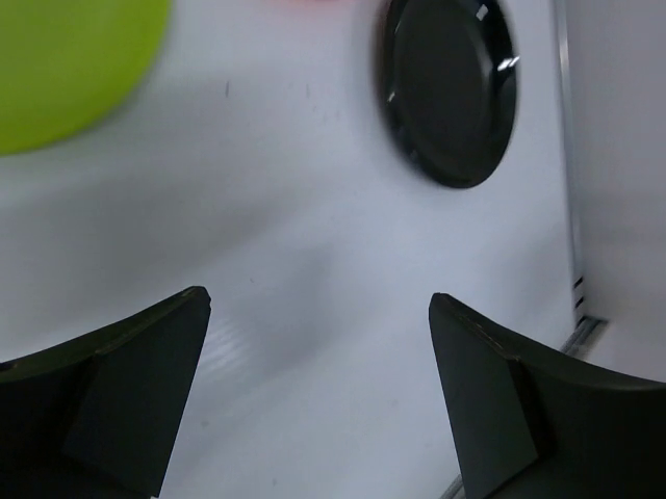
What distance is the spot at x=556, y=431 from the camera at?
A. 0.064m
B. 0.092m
A
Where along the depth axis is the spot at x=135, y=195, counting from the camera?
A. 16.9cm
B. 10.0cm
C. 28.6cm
A
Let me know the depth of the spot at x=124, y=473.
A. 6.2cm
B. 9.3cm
B
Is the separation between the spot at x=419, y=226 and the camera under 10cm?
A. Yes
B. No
B
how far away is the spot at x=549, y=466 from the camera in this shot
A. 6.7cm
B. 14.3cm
A
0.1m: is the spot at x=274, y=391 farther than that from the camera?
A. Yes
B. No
A
